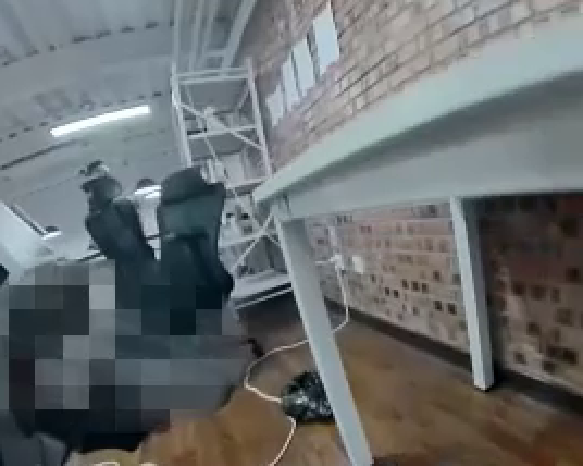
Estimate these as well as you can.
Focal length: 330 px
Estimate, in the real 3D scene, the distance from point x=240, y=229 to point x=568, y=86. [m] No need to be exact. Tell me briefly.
Estimated: 2.8 m.
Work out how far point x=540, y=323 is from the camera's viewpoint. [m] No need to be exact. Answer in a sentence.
Its depth is about 0.7 m.
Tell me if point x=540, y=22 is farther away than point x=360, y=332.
No
